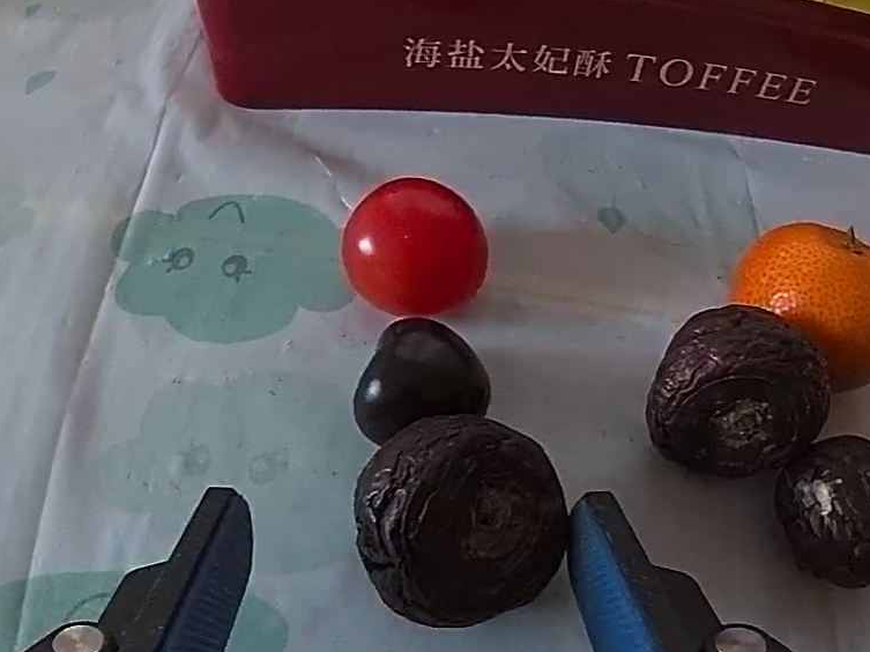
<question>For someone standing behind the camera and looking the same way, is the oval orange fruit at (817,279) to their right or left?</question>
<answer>Right</answer>
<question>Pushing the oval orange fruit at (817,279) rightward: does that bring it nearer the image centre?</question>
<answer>No</answer>
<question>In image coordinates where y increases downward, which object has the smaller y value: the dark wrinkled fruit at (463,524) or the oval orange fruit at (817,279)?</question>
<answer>The oval orange fruit</answer>
